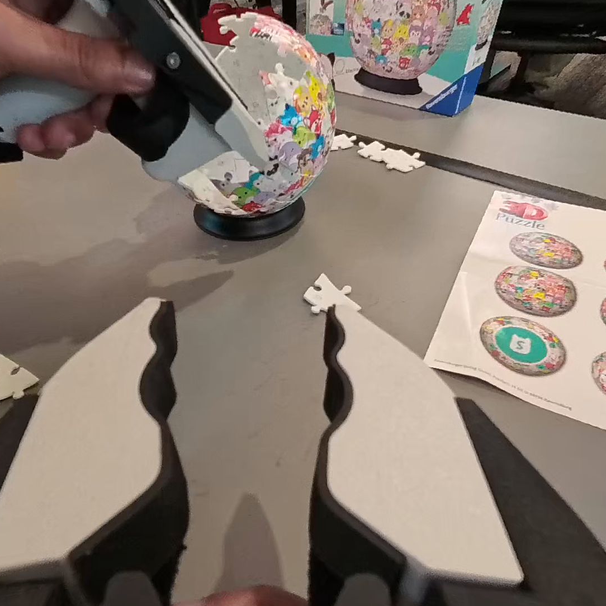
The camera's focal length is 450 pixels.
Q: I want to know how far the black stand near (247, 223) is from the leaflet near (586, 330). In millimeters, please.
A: about 231 mm
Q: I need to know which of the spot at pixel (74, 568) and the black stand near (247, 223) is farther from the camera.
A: the black stand near (247, 223)
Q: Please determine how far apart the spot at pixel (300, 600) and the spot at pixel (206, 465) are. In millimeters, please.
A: about 73 mm
